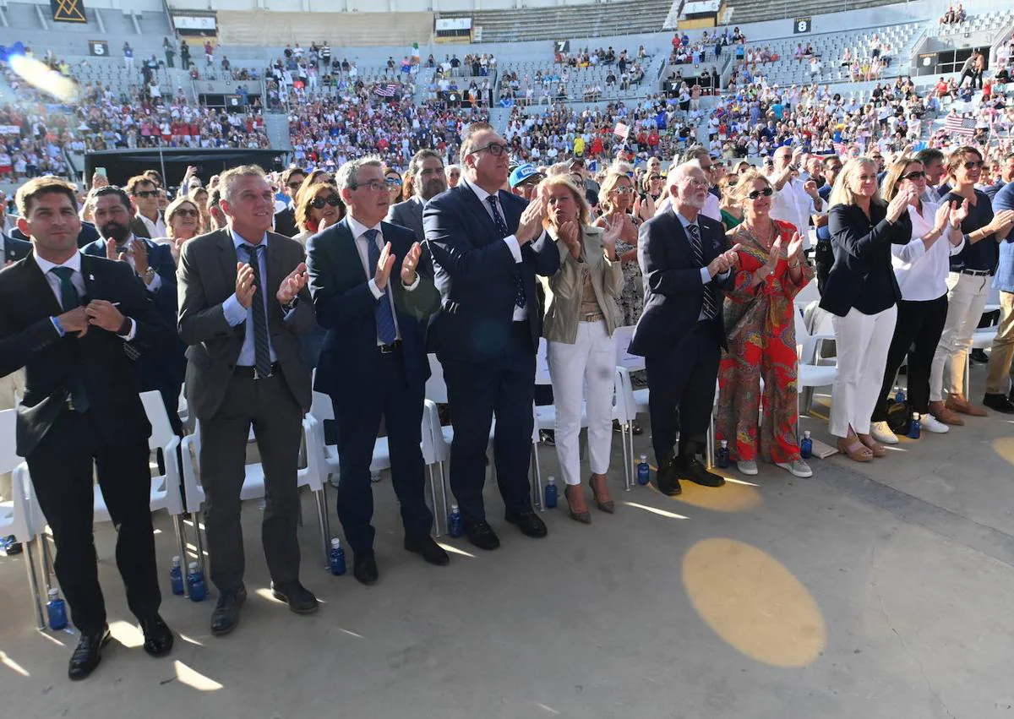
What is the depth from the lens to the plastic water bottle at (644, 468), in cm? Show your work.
Opposite edges: (642, 454), (644, 486)
Real span parallel to the image plane ≈ 20.6 cm
Span in the image = √((644 - 642)² + (486 - 454)²) = 32 px
Focal length ≈ 710 px
Distance = focal length · real span / span in the image = 710 · 20.6 / 32 = 457.1 cm
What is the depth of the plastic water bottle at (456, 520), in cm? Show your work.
Opposite edges: (453, 506), (457, 538)
Real span parallel to the image plane ≈ 18.5 cm
Span in the image = √((457 - 453)² + (538 - 506)²) = 32 px
Distance = focal length · real span / span in the image = 710 · 18.5 / 32 = 410.5 cm
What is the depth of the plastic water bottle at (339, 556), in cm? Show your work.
Opposite edges: (332, 537), (340, 576)
Real span parallel to the image plane ≈ 20.4 cm
Span in the image = √((340 - 332)² + (576 - 537)²) = 40 px
Distance = focal length · real span / span in the image = 710 · 20.4 / 40 = 362.1 cm
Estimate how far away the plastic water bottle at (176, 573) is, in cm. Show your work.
Opposite edges: (175, 555), (178, 596)
Real span parallel to the image plane ≈ 20.3 cm
Span in the image = √((178 - 175)² + (596 - 555)²) = 41 px
Distance = focal length · real span / span in the image = 710 · 20.3 / 41 = 351.5 cm
